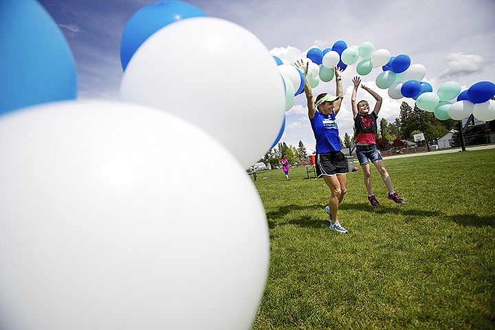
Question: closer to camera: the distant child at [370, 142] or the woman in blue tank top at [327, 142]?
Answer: The woman in blue tank top

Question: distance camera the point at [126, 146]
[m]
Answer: ~1.32 metres

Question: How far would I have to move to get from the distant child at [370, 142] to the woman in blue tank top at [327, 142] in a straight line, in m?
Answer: ~1.14 metres

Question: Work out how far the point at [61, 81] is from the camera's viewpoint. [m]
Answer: ~1.78 metres

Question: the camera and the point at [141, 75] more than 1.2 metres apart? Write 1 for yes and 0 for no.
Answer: 1

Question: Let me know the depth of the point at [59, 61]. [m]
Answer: ~1.78 metres

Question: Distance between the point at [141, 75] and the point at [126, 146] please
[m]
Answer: ~0.54 metres

